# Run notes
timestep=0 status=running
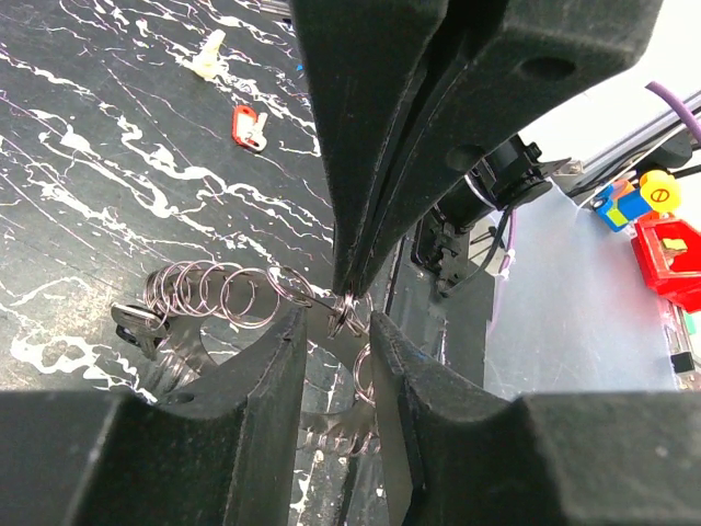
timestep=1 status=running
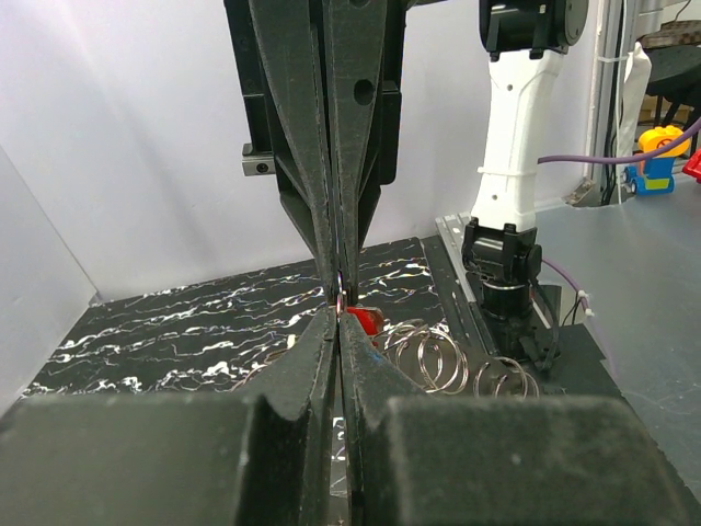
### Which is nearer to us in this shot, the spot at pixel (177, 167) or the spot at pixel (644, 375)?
the spot at pixel (644, 375)

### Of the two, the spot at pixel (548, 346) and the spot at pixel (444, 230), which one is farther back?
the spot at pixel (444, 230)

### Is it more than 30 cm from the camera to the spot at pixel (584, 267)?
yes

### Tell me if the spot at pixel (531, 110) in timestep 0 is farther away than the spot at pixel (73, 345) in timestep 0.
no

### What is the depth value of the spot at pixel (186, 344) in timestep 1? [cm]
roughly 71.4 cm

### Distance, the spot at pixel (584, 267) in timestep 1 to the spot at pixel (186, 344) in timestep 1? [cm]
roughly 64.3 cm

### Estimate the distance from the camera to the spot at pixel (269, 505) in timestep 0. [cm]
roughly 7.7 cm

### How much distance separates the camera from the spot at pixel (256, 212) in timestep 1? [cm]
roughly 82.6 cm

